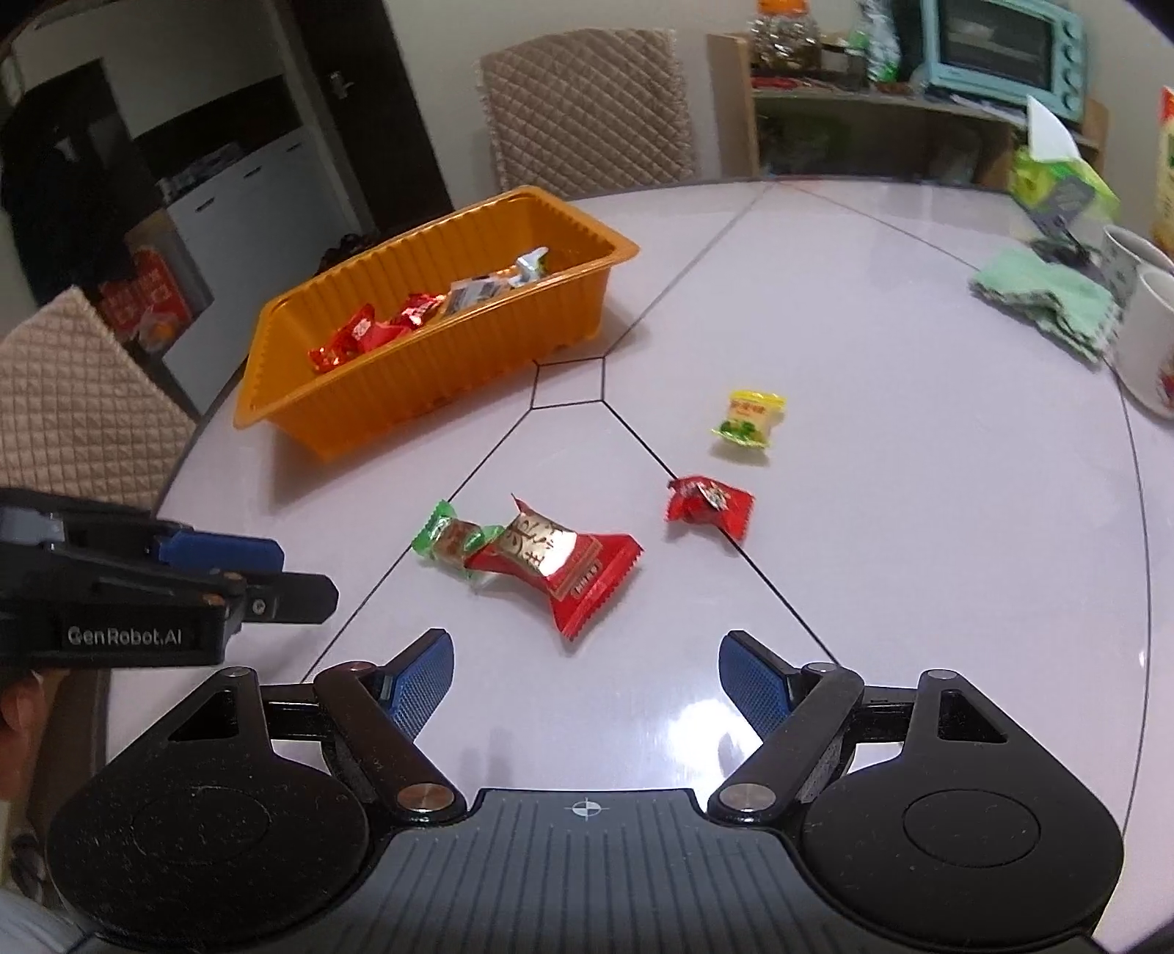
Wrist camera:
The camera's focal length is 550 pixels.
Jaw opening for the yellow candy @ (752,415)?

1.0 inches

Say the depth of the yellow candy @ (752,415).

10.8 inches

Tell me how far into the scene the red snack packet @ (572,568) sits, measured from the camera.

8.7 inches

